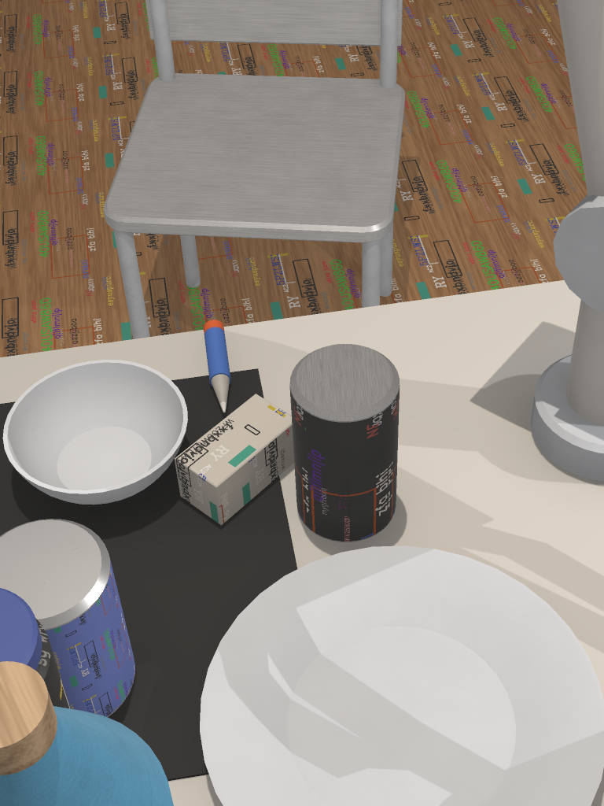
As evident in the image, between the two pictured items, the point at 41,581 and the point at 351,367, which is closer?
the point at 41,581

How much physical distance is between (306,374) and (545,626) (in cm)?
20.6

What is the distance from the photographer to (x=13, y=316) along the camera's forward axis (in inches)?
94.02

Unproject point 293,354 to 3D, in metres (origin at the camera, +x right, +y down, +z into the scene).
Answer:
(-0.006, -0.037, 0.927)

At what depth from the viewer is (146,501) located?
32.59 inches

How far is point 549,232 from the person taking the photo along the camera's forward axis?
8.239 feet

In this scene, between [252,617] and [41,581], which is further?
[252,617]

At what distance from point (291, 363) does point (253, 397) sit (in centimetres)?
9.0

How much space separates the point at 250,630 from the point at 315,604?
0.147 ft

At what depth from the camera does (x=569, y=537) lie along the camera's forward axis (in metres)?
0.797

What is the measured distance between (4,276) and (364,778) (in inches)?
77.17

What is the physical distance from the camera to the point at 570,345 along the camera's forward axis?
36.36 inches

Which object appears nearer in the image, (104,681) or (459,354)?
(104,681)

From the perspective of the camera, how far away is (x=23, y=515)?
823 mm

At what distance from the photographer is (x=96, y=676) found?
0.679 meters

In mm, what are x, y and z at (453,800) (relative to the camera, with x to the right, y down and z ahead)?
(82, 216, 667)

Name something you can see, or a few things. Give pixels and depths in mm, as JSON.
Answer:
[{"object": "box", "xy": [236, 459], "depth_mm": 798}, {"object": "marker", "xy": [217, 360], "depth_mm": 900}]

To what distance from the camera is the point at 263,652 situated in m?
0.726
